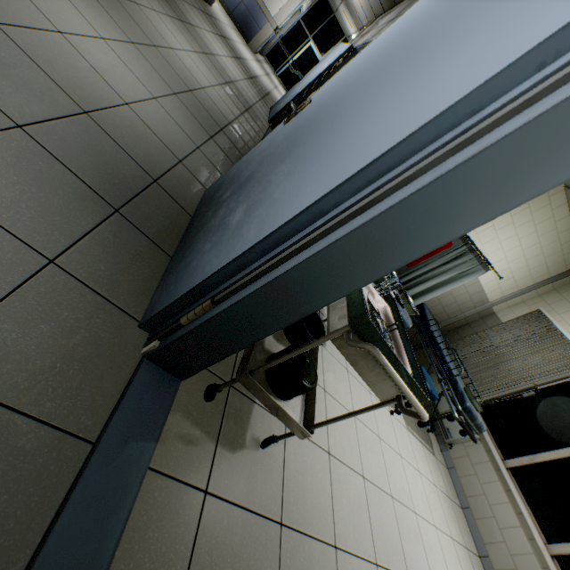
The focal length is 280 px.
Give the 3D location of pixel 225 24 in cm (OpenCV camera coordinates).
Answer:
(-169, -743, 813)

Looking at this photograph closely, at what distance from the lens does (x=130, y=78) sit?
2305 mm

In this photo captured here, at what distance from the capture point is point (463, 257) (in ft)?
13.6

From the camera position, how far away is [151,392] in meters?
1.17

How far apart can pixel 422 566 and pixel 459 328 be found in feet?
14.7

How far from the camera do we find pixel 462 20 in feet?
3.29

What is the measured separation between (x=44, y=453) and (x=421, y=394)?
4.27 ft

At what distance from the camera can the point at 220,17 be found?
796cm

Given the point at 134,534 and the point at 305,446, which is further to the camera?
the point at 305,446

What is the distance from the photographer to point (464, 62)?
0.80 metres

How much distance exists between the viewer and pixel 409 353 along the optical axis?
1.43 meters

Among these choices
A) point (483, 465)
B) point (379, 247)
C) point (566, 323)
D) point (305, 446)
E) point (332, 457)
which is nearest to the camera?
point (379, 247)

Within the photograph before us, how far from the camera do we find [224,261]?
1.05 meters

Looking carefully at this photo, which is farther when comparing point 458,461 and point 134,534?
point 458,461

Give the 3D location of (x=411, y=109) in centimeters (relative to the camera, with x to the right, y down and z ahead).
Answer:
(37, -52, 84)

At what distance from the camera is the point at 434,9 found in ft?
4.31

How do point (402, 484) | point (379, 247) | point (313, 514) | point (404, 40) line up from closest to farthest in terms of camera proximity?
1. point (379, 247)
2. point (404, 40)
3. point (313, 514)
4. point (402, 484)

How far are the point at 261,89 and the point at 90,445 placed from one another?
29.1 feet

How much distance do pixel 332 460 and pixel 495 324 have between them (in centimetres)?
500

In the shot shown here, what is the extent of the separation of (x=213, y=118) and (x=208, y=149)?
2.75 feet

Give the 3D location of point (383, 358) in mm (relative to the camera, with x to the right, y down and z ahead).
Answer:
(328, 245, 951)

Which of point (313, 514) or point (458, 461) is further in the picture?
point (458, 461)

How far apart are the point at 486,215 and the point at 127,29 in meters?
3.59
